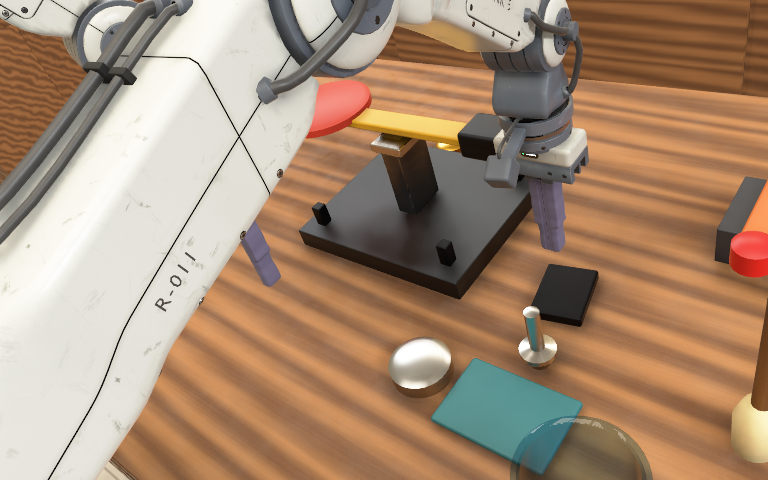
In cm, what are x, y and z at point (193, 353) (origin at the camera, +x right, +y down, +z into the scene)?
(-25.2, 15.0, 85.4)

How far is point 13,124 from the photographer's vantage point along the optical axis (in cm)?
259.0

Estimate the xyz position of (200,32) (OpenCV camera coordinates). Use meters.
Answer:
(-0.072, -0.082, 0.254)

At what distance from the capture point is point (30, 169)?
0.245 meters

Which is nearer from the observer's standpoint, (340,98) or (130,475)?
(130,475)

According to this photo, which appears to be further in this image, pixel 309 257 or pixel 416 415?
pixel 309 257

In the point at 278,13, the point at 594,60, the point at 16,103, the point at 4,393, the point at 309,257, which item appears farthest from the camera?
the point at 16,103

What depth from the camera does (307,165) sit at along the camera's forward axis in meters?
1.133

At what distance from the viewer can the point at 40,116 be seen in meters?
2.661

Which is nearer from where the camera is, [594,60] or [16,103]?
[594,60]

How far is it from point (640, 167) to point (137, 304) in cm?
80.0

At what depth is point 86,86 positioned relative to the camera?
0.257 m

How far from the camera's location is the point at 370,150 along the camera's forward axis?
43.88 inches

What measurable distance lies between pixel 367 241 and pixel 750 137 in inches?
21.30

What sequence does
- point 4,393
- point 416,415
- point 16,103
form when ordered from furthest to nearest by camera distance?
point 16,103, point 416,415, point 4,393

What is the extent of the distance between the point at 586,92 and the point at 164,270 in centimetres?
95.6

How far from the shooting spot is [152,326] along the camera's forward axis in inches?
9.82

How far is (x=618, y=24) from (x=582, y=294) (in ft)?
4.186

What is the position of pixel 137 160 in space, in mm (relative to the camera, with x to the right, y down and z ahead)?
(-89, -29, 233)

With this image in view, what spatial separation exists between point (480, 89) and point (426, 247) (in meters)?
0.446

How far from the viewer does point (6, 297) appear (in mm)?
209

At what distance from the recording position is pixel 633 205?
0.842m

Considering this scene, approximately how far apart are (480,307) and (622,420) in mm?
215
